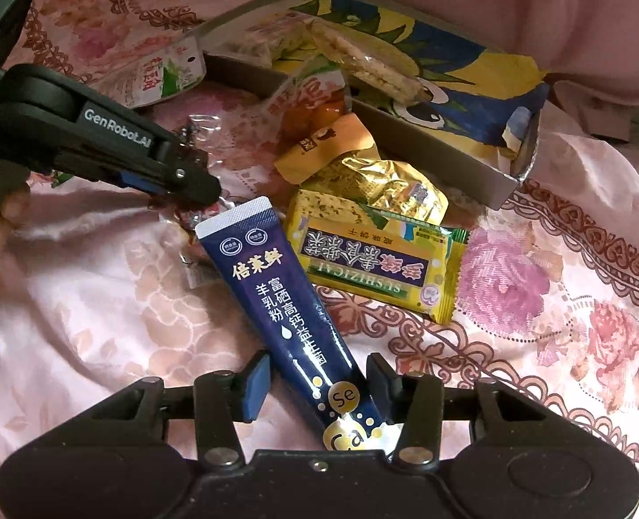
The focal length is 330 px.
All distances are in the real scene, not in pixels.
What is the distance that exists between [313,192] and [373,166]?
41 millimetres

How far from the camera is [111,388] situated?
13.7cm

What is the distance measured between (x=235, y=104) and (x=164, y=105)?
0.217 feet

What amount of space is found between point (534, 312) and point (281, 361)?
6.73 inches

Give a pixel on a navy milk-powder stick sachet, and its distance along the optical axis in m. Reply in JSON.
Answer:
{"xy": [284, 302], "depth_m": 0.138}

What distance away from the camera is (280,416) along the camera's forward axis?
5.93 inches

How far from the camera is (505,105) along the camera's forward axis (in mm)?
289

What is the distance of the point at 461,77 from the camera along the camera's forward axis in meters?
0.32

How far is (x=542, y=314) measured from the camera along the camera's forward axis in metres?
0.19

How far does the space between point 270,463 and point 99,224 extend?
7.83 inches

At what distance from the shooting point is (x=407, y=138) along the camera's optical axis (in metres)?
0.22

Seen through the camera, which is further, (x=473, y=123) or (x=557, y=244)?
(x=473, y=123)

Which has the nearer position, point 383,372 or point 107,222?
point 383,372

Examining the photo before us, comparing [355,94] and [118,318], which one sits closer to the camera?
[118,318]

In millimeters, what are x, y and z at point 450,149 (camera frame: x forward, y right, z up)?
(206, 89, 76)

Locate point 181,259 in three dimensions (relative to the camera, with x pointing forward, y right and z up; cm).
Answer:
(18.1, -8.1, 0.1)

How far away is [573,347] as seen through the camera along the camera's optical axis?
0.18 meters

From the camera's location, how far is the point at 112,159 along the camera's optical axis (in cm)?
10.7
